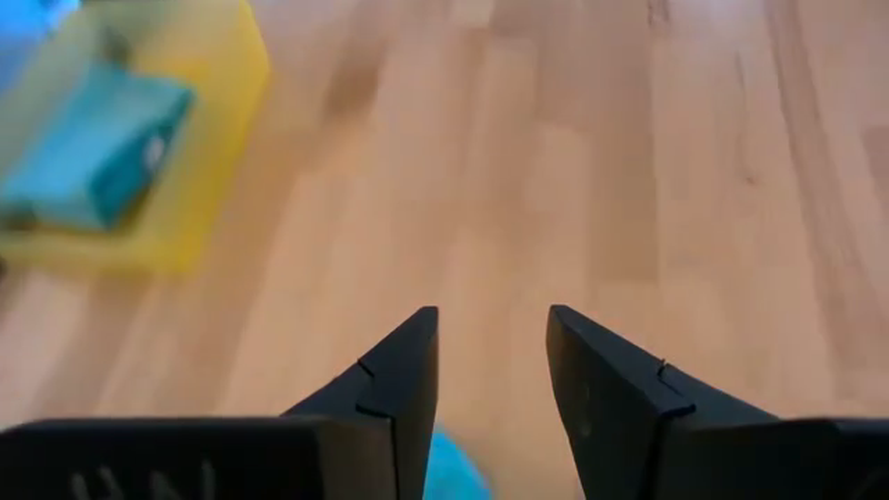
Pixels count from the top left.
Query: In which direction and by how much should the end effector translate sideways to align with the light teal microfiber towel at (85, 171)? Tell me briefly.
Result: Roughly 293mm left for the light teal microfiber towel at (85, 171).
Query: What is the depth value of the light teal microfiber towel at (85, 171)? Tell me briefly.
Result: 345mm or so.
